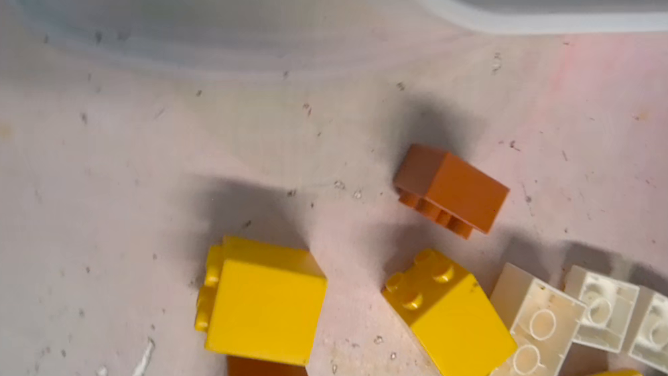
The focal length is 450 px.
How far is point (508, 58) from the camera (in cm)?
20.8
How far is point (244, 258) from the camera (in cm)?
16.5
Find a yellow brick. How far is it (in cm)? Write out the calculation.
Pixel: (263, 289)
Edges: (200, 289), (319, 313)
Apparent size = √((319 − 200)² + (313 − 289)²) = 121 px
Actual size ≈ 4.5 cm
Depth = focal length × actual size / apparent size = 450 × 4.5 / 121 = 16.7 cm
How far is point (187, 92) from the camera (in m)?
0.183
